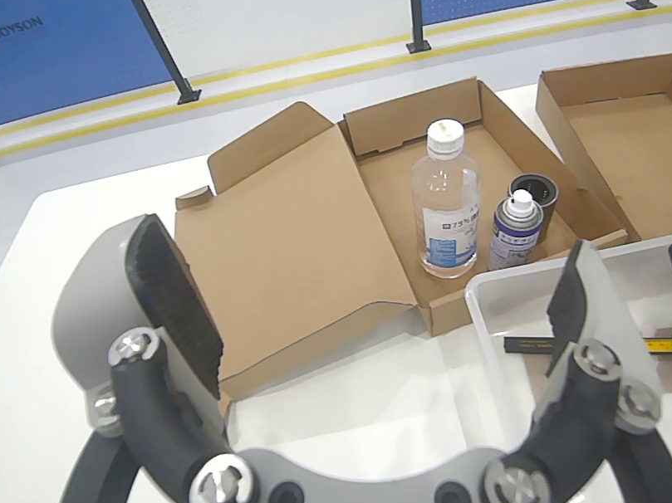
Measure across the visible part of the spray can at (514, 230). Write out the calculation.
True span ≈ 4.1 cm
Edges: (493, 227), (538, 234)
Apparent span = √((538 - 493)² + (234 - 227)²) = 46 px
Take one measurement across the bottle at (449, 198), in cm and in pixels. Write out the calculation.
True span ≈ 6.0 cm
Edges: (414, 202), (479, 195)
Apparent span = √((479 - 414)² + (202 - 195)²) = 65 px
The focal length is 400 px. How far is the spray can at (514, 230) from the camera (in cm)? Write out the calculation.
Distance from the camera = focal length · true span / apparent span = 400 · 4.1 / 46 = 35.7 cm
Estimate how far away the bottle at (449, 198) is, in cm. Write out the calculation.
Distance from the camera = focal length · true span / apparent span = 400 · 6.0 / 65 = 36.9 cm
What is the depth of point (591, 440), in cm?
6.9
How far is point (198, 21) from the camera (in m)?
2.216
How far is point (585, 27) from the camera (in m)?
2.299
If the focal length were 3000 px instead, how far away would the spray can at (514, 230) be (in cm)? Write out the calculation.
Distance from the camera = focal length · true span / apparent span = 3000 · 4.1 / 46 = 267.4 cm
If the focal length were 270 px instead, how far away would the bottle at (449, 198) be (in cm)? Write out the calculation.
Distance from the camera = focal length · true span / apparent span = 270 · 6.0 / 65 = 24.9 cm
